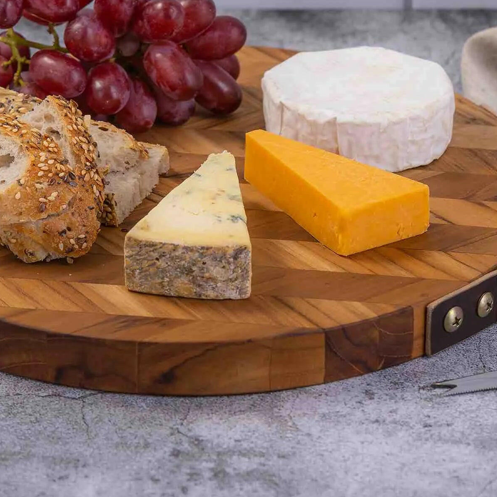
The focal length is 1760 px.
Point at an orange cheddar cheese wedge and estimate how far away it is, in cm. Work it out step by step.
Position in the image: (336, 194)
Edges: (245, 157), (424, 229)
Size in the image = sqrt((424 - 245)**2 + (229 - 157)**2) = 193 px
Physical size ~ 8.3 cm
Depth = focal length * physical size / size in the image = 1760 * 8.3 / 193 = 75.7 cm
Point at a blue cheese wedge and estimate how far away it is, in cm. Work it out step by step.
Position in the image: (193, 239)
Edges: (157, 293), (235, 167)
Size in the image = sqrt((235 - 157)**2 + (293 - 167)**2) = 148 px
Physical size ~ 5.9 cm
Depth = focal length * physical size / size in the image = 1760 * 5.9 / 148 = 70.2 cm
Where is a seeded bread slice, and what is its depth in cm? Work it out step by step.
Position in the image: (126, 170)
Edges: (121, 129), (129, 213)
Size in the image = sqrt((129 - 121)**2 + (213 - 129)**2) = 84 px
Physical size ~ 3.8 cm
Depth = focal length * physical size / size in the image = 1760 * 3.8 / 84 = 79.6 cm
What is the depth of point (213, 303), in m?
0.699
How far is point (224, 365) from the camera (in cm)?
67.2
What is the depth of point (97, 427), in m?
0.656
